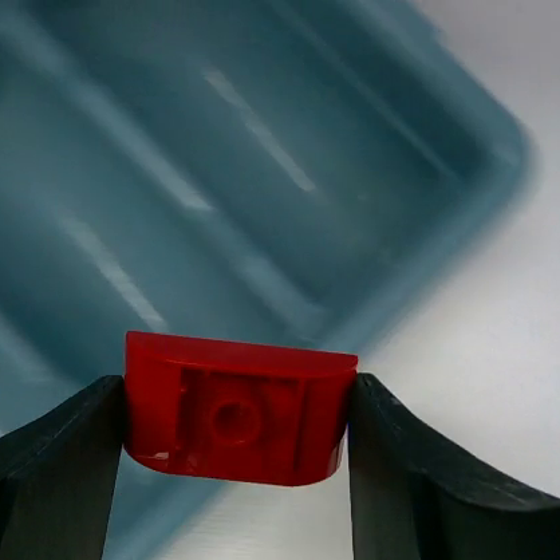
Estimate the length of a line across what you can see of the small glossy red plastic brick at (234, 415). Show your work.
Real size ≈ 3.4 cm
Opposite edges: (227, 480), (242, 343)
Size in the image = √((242 − 227)² + (480 − 343)²) = 138 px
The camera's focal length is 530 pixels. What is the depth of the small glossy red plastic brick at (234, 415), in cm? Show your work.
Distance from the camera = focal length × real size ÷ size in the image = 530 × 3.4 ÷ 138 = 13.1 cm
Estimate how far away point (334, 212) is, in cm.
32.2
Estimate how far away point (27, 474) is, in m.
0.085
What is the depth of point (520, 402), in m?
0.339
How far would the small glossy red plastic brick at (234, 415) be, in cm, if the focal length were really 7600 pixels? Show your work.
Distance from the camera = focal length × real size ÷ size in the image = 7600 × 3.4 ÷ 138 = 187.2 cm
